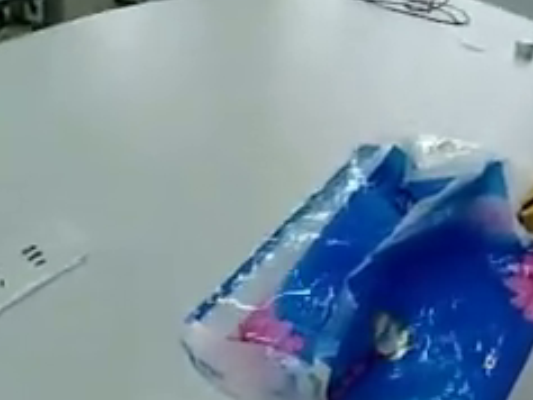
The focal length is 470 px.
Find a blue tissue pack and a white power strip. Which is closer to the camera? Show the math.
Blue tissue pack: at (392, 308), depth ≈ 15.3 cm
White power strip: at (28, 264), depth ≈ 30.8 cm
Comparison: 15.3 < 30.8
Closer to the camera: blue tissue pack
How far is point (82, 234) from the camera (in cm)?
34.2
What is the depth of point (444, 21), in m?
1.102
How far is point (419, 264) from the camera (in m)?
0.168
